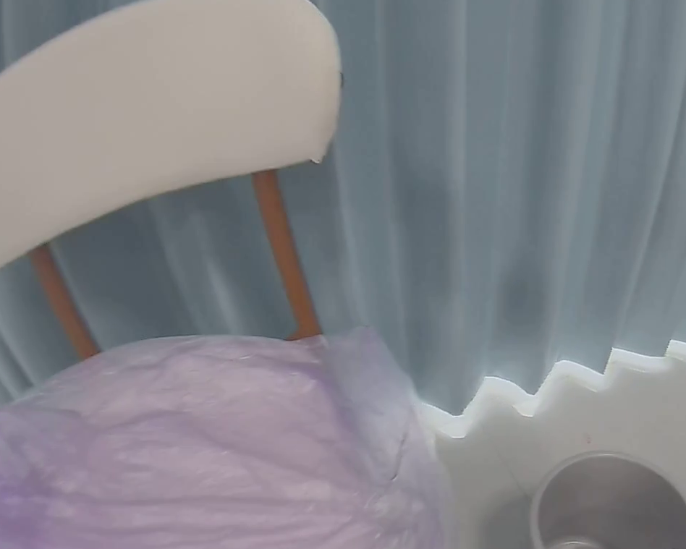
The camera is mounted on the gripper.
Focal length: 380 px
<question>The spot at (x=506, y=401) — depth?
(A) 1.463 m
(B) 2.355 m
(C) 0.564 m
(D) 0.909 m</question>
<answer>D</answer>
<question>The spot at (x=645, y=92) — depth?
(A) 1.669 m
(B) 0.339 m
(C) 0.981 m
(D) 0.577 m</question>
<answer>D</answer>
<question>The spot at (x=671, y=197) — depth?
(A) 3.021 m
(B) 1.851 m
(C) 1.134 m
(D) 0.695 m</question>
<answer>D</answer>
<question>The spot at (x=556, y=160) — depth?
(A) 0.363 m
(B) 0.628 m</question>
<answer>B</answer>
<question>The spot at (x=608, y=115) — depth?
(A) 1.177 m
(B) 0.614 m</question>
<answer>B</answer>
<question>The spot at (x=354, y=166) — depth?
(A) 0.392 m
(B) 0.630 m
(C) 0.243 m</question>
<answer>B</answer>
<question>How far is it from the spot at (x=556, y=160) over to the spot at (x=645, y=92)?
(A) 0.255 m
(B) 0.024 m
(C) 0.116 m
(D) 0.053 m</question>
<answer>A</answer>
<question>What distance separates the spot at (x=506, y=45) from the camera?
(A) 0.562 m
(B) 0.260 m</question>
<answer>A</answer>
